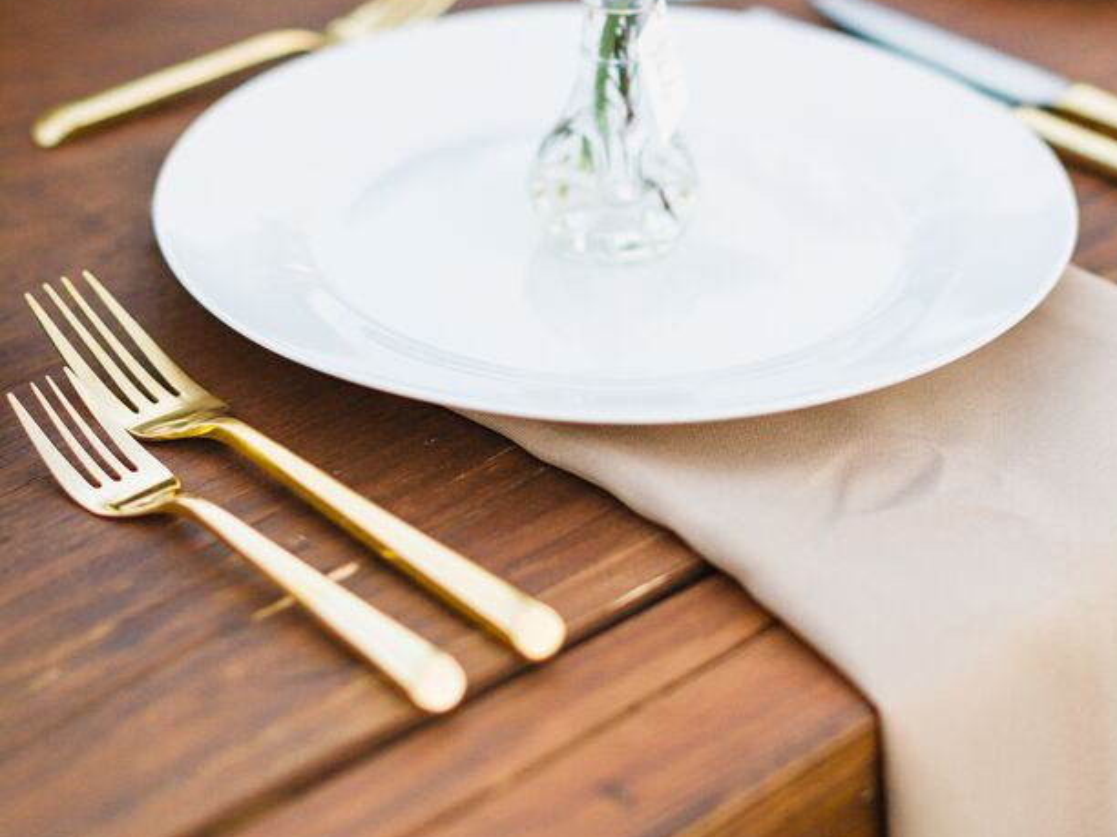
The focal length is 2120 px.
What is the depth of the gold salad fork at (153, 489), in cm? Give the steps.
Endpoints: (8, 396), (449, 713)
True size ≈ 14.2 cm
Size in the image = √((449 − 8)² + (713 − 396)²) = 543 px
Distance from the camera = focal length × true size ÷ size in the image = 2120 × 14.2 ÷ 543 = 55.4 cm
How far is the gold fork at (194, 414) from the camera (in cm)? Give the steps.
Endpoints: (27, 295), (533, 661)
True size ≈ 17.2 cm
Size in the image = √((533 − 27)² + (661 − 295)²) = 624 px
Distance from the camera = focal length × true size ÷ size in the image = 2120 × 17.2 ÷ 624 = 58.4 cm
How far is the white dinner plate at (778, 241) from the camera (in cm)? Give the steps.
Endpoints: (152, 218), (1081, 218)
True size ≈ 29.1 cm
Size in the image = 1081 − 152 = 929 px
Distance from the camera = focal length × true size ÷ size in the image = 2120 × 29.1 ÷ 929 = 66.4 cm
